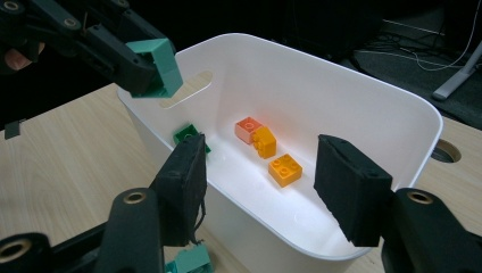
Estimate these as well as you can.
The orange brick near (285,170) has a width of 1.3 inches.
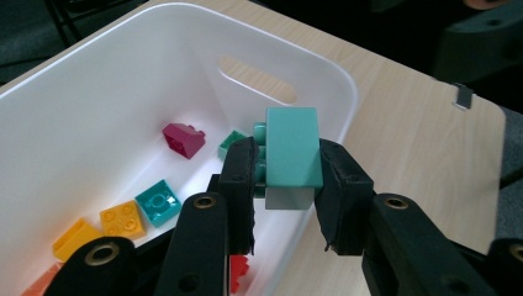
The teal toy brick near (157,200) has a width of 1.2 inches.
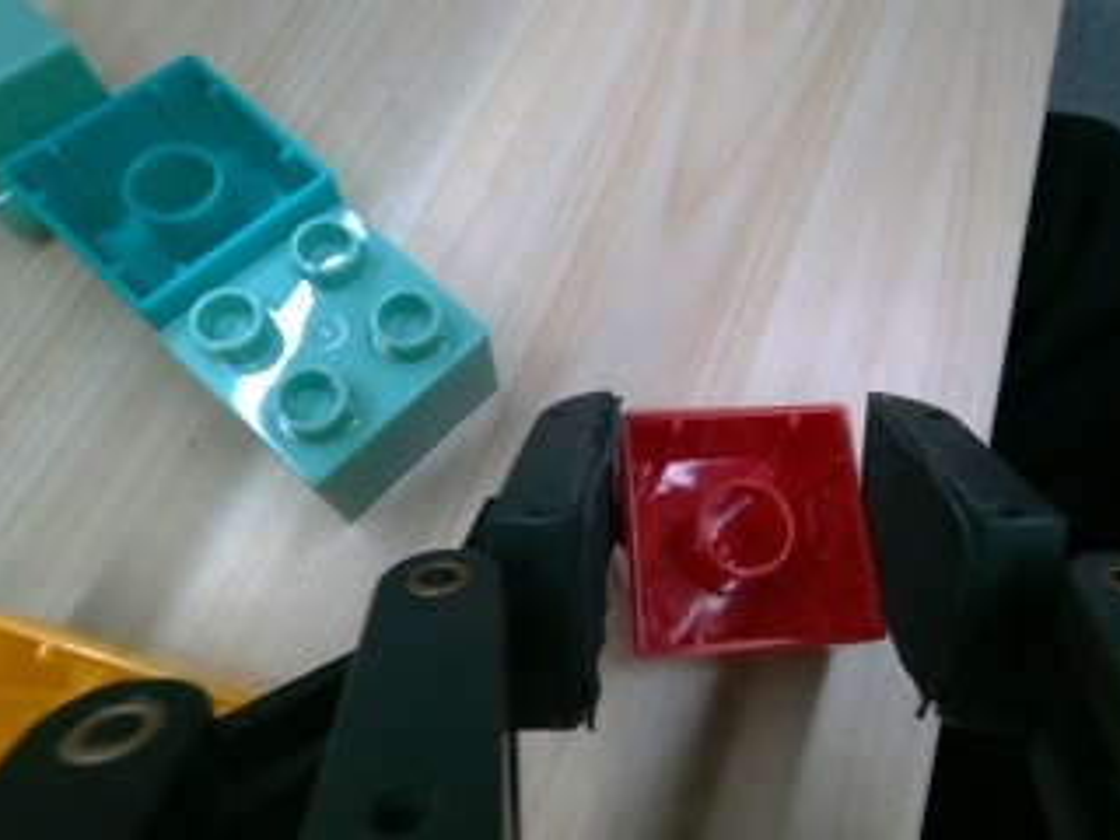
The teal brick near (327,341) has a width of 1.4 inches.
